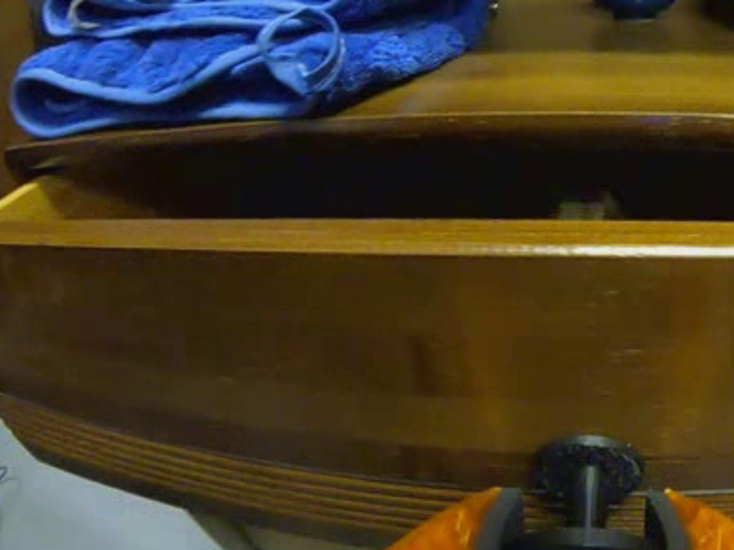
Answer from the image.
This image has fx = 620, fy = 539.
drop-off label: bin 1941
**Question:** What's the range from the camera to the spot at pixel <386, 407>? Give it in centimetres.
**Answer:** Somewhere near 14.0 cm.

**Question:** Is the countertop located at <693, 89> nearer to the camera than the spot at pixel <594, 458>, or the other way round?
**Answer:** It's the spot at pixel <594, 458>.

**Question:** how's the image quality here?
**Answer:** dim and a bit blurry

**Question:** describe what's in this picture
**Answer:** A gripper with orange fingers is at the dark knob of a partly open wooden drawer, with a folded blue towel on top of the furniture.

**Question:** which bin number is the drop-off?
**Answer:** The drop-off is bin 1941.

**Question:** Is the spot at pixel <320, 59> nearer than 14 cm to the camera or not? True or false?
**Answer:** False.

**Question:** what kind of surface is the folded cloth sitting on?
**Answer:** glossy brown wooden top

